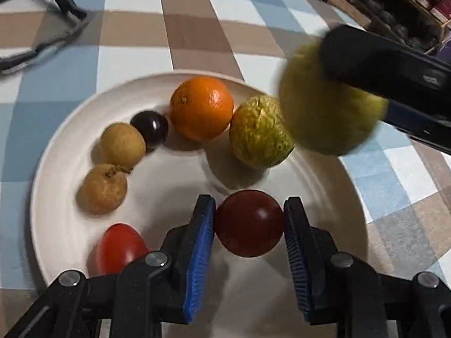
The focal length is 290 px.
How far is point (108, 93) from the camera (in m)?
0.166
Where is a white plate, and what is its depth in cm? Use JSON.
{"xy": [250, 334], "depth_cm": 12.8}
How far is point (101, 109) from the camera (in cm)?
16.2
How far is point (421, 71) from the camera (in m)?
0.079
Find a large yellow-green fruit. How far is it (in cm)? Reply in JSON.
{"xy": [260, 138], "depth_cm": 17.2}
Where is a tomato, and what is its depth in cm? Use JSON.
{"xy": [121, 245], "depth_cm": 11.3}
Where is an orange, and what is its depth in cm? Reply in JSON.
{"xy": [203, 102], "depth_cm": 17.4}
